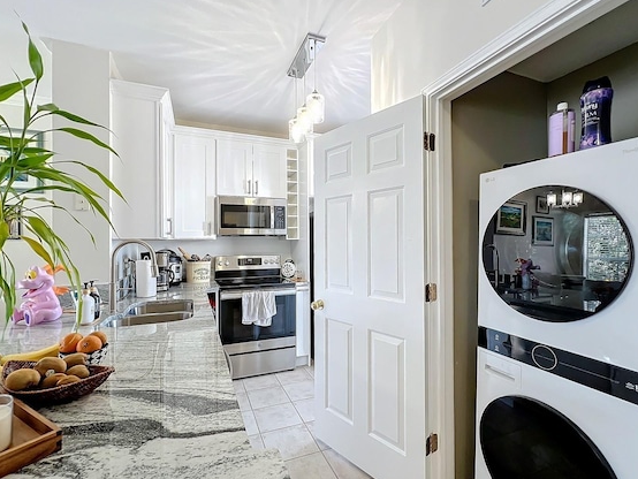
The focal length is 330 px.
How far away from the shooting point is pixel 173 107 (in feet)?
9.93

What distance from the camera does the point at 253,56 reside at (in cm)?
217

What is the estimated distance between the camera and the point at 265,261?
357 centimetres

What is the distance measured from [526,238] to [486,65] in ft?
2.25

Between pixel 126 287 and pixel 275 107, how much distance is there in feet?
6.47

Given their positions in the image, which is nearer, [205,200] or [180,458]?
[180,458]

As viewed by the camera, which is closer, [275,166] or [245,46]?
[245,46]

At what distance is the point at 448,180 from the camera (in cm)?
158

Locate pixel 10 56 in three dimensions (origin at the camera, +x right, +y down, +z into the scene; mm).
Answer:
(-1959, -1161, 2133)

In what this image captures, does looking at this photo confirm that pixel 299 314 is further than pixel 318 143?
Yes

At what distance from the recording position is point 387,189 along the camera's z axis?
1689mm

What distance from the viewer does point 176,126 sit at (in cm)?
310

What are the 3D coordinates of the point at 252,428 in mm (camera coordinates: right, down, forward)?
(-449, 1291, 2250)

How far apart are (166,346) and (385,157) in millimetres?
1329

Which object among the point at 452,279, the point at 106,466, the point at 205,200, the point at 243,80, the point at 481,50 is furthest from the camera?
the point at 205,200

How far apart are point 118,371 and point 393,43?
6.45 ft

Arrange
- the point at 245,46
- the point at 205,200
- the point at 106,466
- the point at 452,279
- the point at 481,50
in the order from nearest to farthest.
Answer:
the point at 106,466
the point at 481,50
the point at 452,279
the point at 245,46
the point at 205,200

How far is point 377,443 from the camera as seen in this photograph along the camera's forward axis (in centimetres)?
173

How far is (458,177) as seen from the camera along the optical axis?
167 cm

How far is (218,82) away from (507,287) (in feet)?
7.81

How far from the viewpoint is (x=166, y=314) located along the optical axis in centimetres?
221

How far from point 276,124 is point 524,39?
266 centimetres

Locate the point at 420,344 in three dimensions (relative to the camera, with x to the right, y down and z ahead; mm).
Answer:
(474, 489, 1530)
